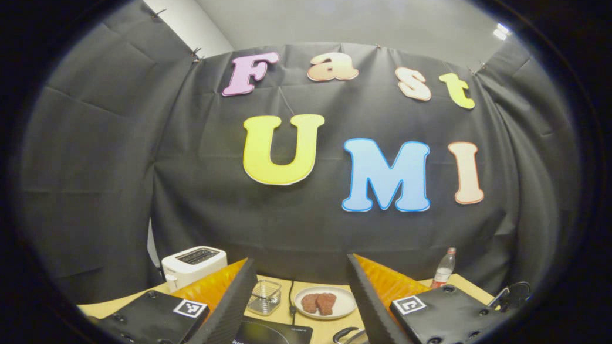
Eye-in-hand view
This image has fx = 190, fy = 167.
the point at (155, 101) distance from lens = 0.73m
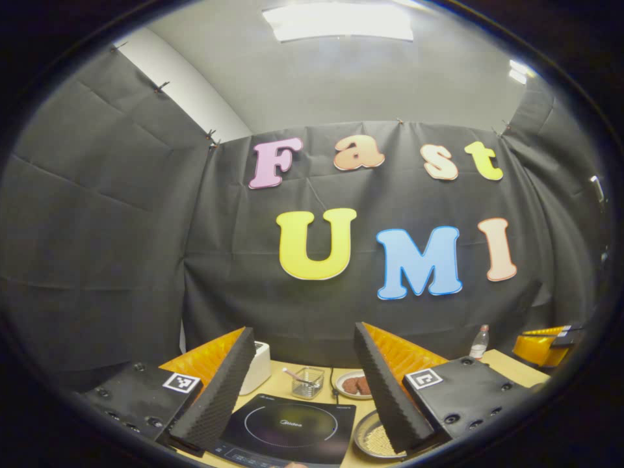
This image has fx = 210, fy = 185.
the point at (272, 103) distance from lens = 2.21m
